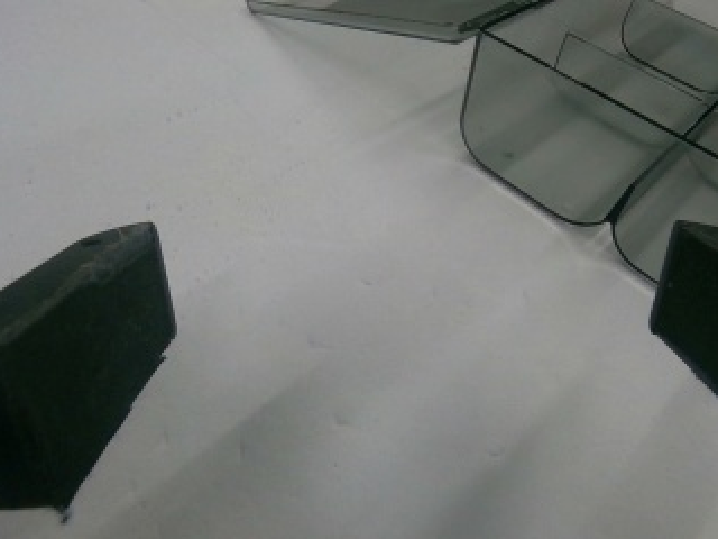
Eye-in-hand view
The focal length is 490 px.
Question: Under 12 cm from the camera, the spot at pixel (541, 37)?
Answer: no

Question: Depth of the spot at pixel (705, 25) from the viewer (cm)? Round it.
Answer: roughly 25 cm

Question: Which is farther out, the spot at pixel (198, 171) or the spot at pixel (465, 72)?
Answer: the spot at pixel (465, 72)

